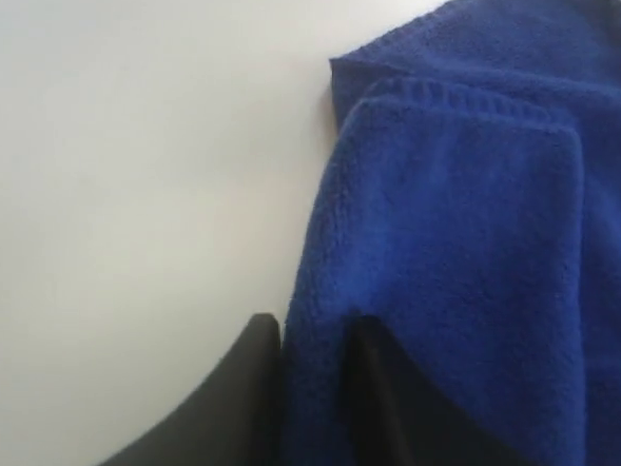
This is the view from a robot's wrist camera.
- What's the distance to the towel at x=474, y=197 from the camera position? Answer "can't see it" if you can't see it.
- Roughly 142 mm.
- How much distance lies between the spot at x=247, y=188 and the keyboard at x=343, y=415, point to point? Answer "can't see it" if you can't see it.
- can't see it
